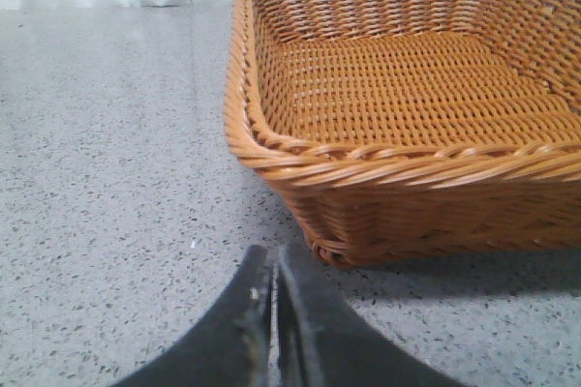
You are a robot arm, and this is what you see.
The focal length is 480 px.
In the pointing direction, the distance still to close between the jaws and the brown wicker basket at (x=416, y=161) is 3.7 cm.
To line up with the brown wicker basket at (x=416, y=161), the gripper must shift right.
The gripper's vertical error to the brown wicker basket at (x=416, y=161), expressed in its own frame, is 2.3 cm up.
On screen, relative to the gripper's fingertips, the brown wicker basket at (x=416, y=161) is higher.
